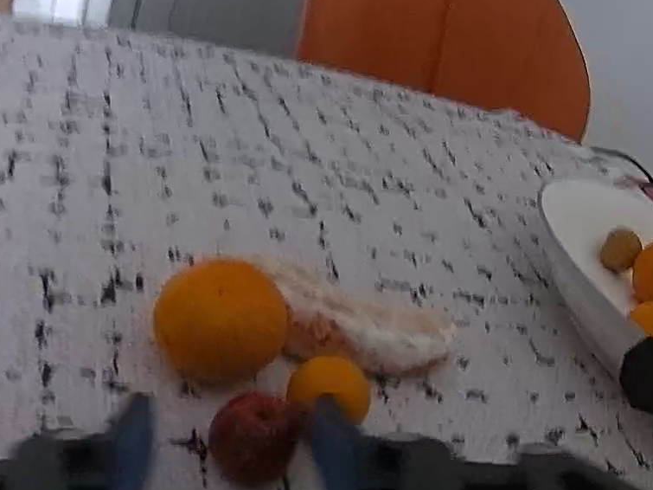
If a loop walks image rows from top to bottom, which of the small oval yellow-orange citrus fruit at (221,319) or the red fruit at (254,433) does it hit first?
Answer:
The small oval yellow-orange citrus fruit
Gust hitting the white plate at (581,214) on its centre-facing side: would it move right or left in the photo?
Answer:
Right
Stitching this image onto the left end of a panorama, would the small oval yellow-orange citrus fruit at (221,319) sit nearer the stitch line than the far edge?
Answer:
No
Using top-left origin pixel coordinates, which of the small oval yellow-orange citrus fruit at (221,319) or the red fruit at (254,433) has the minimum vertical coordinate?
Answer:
The small oval yellow-orange citrus fruit
